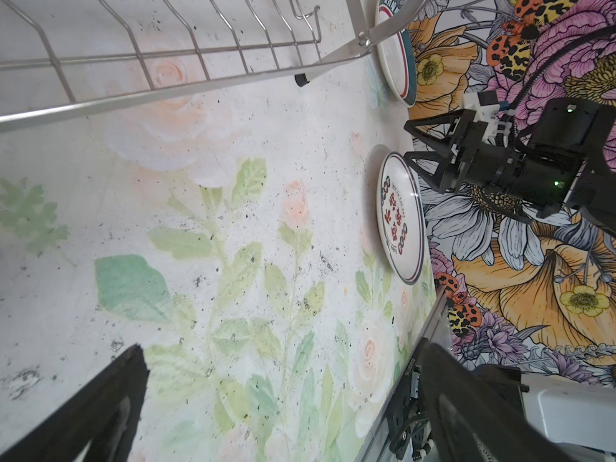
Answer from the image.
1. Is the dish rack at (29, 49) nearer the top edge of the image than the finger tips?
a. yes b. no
a.
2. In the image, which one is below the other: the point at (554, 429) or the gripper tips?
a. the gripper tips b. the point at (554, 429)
b.
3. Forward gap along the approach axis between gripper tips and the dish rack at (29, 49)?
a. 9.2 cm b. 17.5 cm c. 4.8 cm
a.
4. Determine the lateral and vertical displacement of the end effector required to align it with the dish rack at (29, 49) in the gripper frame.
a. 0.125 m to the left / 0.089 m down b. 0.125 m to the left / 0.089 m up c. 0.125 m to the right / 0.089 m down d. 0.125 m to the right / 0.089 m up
b.
